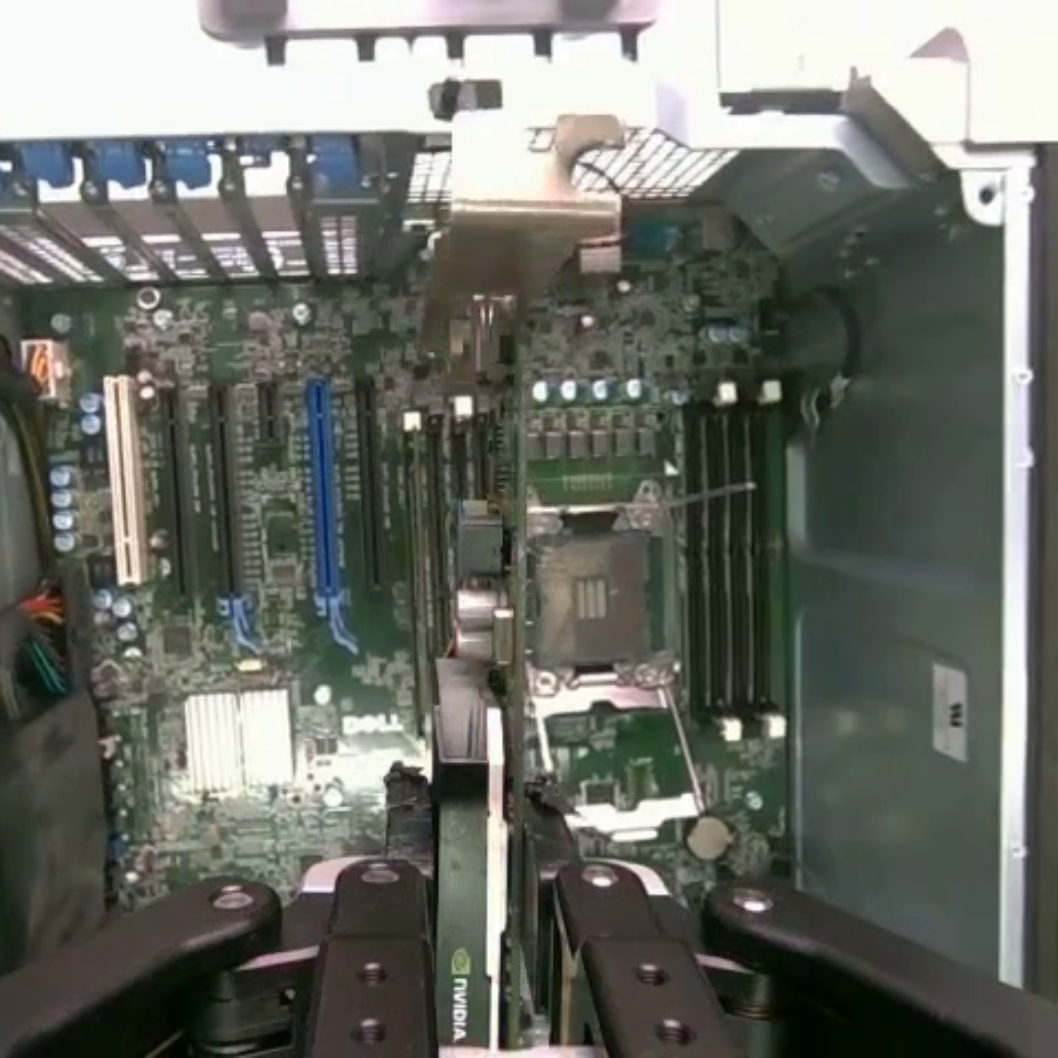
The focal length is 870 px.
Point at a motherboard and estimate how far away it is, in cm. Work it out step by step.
Pixel: (285, 486)
Endpoints: (89, 628), (782, 542)
Size in pixels = sqrt((782 - 89)**2 + (628 - 542)**2) = 698 px
Physical size ~ 30.8 cm
Depth = focal length * physical size / size in pixels = 870 * 30.8 / 698 = 38.4 cm
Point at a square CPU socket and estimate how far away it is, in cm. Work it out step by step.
Pixel: (594, 605)
Endpoints: (591, 536), (591, 664)
Size in pixels = 664 - 536 = 128 px
Physical size ~ 5.7 cm
Depth = focal length * physical size / size in pixels = 870 * 5.7 / 128 = 38.7 cm
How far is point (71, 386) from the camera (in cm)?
36.4
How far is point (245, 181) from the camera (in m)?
0.261
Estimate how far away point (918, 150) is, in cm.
24.1
